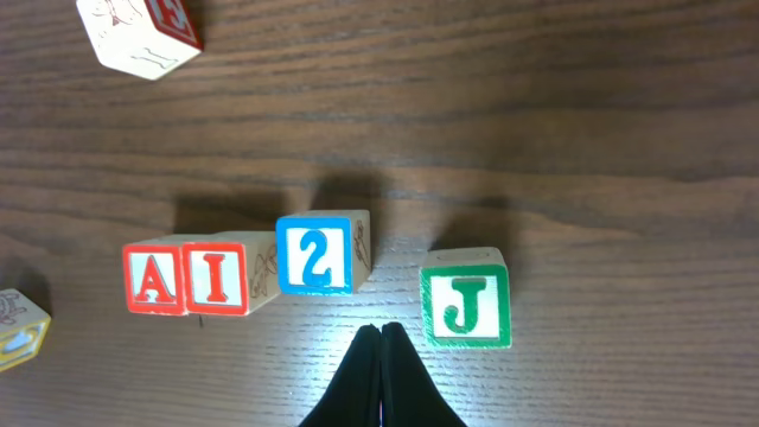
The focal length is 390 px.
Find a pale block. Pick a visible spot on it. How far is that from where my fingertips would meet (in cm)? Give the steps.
Where the fingertips would meet: at (375, 353), depth ≈ 9.5 cm
Pale block: at (25, 320), depth ≈ 20.5 cm
Ahead = object depth − fingertip depth = 20.5 − 9.5 = 11.0 cm
Right of the fingertips ≈ -18.9 cm
Down from the fingertips ≈ 2.4 cm
Distance = √(ahead² + right² + down²) = √(11.0² + (-18.9)² + 2.4²) = 22.0 cm
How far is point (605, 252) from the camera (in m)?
0.15
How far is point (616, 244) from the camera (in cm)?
14.8
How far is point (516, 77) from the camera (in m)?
0.15
